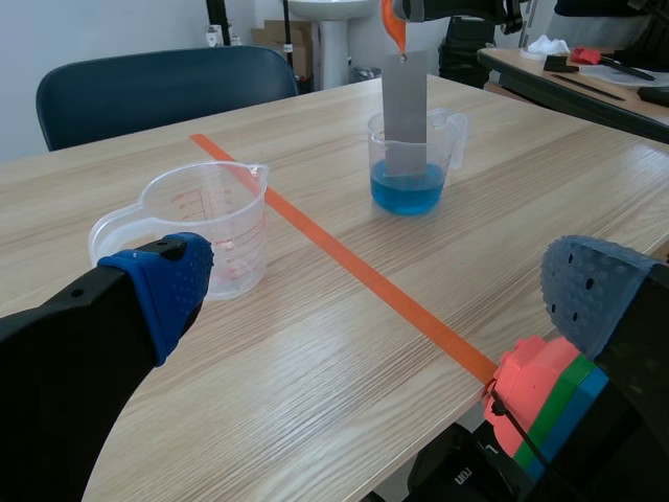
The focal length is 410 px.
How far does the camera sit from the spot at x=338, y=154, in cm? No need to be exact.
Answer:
around 56 centimeters
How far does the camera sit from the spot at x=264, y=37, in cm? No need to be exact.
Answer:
around 234 centimeters
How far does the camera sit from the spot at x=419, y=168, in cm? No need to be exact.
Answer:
around 40 centimeters
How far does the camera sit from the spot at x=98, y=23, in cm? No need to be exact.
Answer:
around 161 centimeters
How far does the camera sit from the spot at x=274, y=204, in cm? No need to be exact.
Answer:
around 45 centimeters
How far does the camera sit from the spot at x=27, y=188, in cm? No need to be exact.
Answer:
around 48 centimeters
